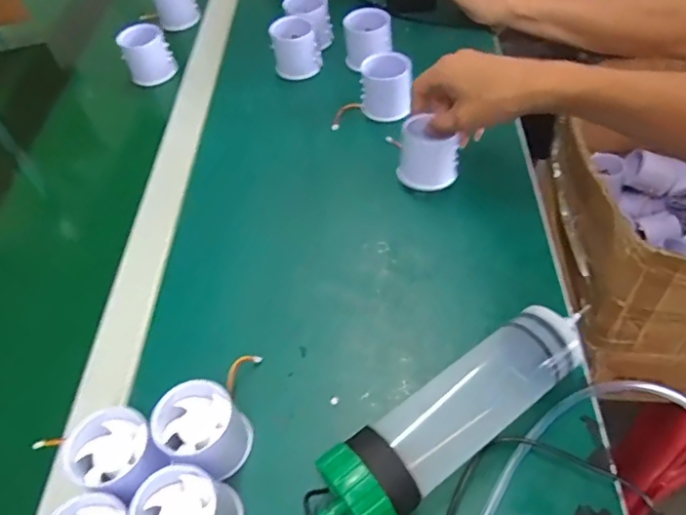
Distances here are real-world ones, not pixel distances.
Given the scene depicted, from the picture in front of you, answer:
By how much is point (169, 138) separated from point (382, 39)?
0.889 ft

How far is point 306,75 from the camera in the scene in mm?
678

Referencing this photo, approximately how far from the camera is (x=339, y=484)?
0.32m

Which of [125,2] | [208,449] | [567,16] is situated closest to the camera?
[208,449]

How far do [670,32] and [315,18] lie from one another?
40.0 cm

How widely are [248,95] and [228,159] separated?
0.11m

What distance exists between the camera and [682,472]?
0.89 metres

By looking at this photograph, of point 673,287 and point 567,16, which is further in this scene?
point 567,16

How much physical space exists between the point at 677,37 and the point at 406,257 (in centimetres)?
40.0

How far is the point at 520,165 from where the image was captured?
0.56 m

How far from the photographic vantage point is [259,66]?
701 mm

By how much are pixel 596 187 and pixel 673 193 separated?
319 millimetres

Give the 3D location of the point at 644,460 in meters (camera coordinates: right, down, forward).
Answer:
(0.509, 0.344, 0.903)

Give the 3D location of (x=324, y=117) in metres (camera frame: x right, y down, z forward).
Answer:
(-0.020, -0.157, 0.632)

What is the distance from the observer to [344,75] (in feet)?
2.23

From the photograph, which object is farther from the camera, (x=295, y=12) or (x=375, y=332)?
(x=295, y=12)

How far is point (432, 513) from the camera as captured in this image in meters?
0.35

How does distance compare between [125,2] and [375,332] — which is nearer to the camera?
[375,332]

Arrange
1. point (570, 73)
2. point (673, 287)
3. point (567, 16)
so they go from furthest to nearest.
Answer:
point (567, 16), point (673, 287), point (570, 73)

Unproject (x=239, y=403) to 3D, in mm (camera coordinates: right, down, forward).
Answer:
(-78, 111, 421)

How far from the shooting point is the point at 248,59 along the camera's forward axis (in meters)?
0.71

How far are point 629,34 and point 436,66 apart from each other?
0.29 m

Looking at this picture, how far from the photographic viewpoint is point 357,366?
425 mm
